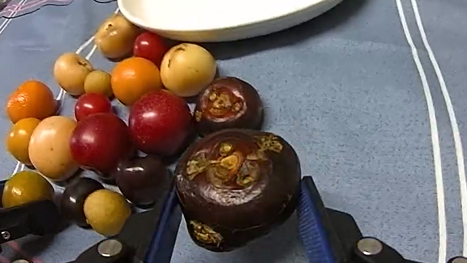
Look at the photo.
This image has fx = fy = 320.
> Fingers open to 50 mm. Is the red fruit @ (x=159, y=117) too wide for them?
No
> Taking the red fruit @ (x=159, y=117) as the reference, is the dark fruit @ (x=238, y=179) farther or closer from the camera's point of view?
closer
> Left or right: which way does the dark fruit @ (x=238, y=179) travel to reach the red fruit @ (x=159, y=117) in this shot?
left
